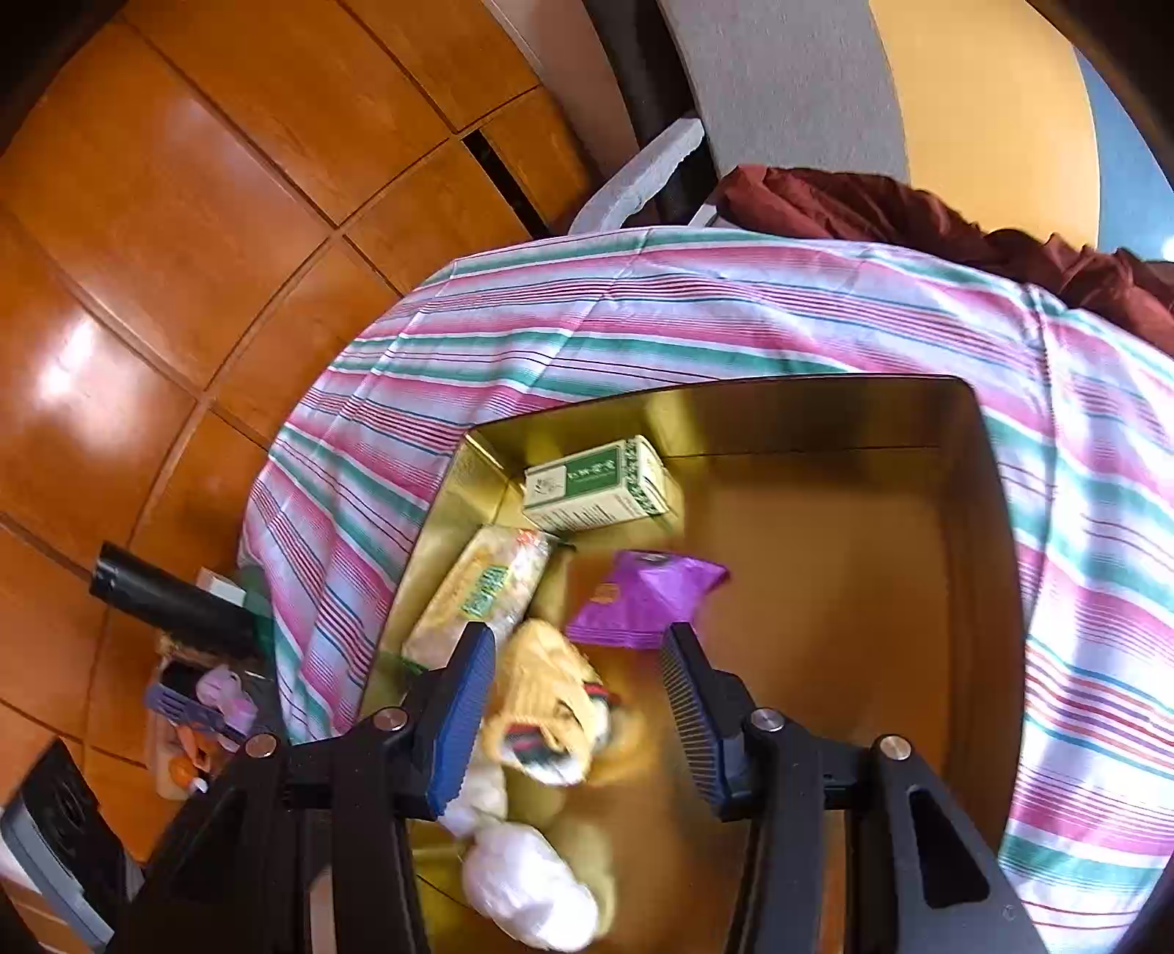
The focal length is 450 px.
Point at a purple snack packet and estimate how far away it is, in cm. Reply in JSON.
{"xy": [646, 599], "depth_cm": 19.2}
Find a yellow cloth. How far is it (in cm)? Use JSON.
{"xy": [547, 676], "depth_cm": 16.9}
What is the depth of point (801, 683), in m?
0.152
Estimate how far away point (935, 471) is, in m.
0.154
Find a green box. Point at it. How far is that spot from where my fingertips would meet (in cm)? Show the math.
Where the fingertips would meet: pixel (582, 635), depth ≈ 12.9 cm
Green box: pixel (599, 485), depth ≈ 21.1 cm
Forward = object depth - fingertip depth = 21.1 - 12.9 = 8.2 cm
Right of the fingertips ≈ 0.9 cm
Down from the fingertips ≈ -4.9 cm
Distance = sqrt(forward^2 + right^2 + down^2) = sqrt(8.2^2 + 0.9^2 + (-4.9)^2) = 9.6 cm
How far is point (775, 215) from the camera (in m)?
0.301
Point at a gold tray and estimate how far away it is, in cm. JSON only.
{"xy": [844, 426], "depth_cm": 17.2}
